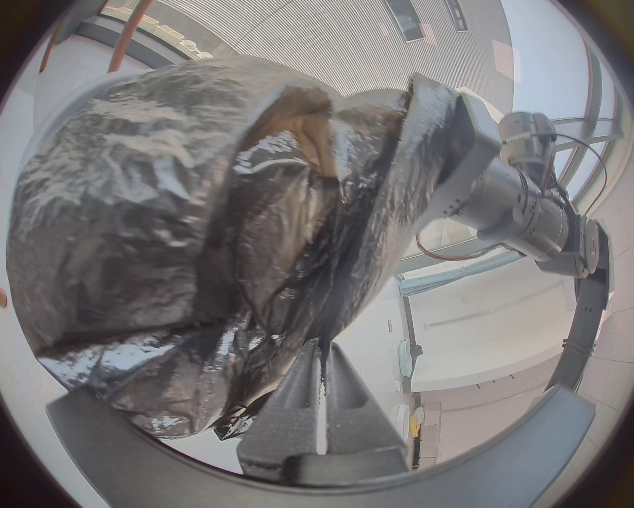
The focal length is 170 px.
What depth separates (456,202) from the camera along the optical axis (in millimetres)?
90

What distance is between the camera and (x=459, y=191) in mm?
83

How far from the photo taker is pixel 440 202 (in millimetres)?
97

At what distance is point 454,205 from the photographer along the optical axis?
9.2 cm
